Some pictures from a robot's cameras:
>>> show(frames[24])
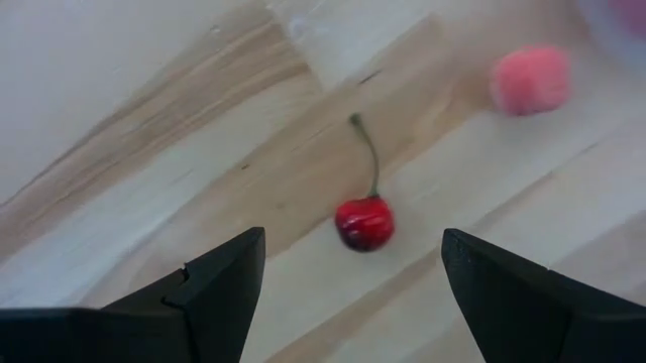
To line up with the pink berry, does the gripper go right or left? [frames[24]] right
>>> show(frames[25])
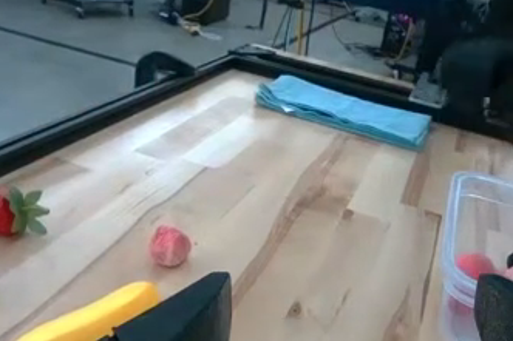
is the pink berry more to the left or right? left
